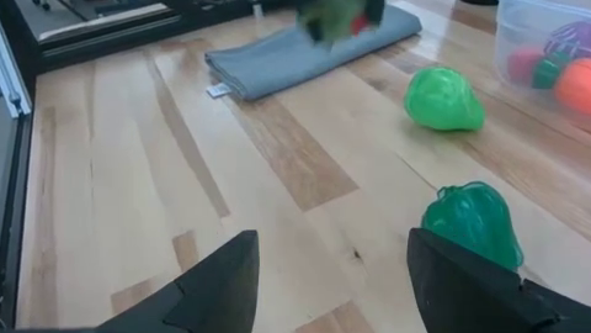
- distance from camera to the spot at pixel x=126, y=31: 21.9 in
- camera-to-spot at pixel x=128, y=110 distance: 16.5 in
- the spot at pixel x=569, y=131 z distance from camera: 12.2 in
- the spot at pixel x=216, y=206 behind the spot at pixel x=159, y=308 (depth): 8.9 in
- range to the spot at pixel x=553, y=101: 13.1 in
